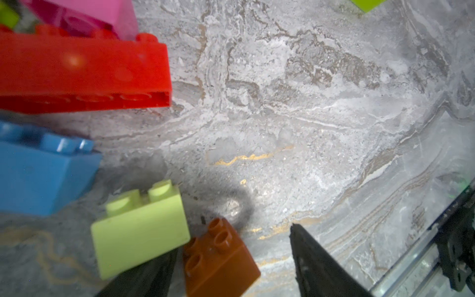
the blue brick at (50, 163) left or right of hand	left
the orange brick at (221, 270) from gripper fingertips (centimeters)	2.0
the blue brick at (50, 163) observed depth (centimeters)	5.6
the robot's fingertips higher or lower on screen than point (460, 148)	lower
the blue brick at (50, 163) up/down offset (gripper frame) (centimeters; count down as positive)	-5.6
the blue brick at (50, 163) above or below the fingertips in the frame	above
